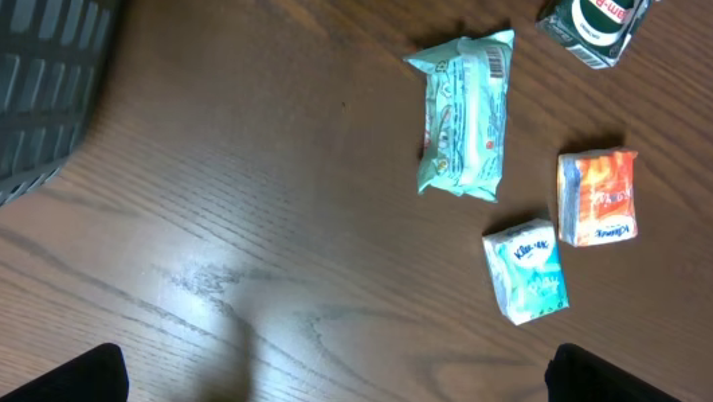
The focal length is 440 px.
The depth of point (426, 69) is 12.9 in.
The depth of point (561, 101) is 14.1 in.
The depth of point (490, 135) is 12.7 in.
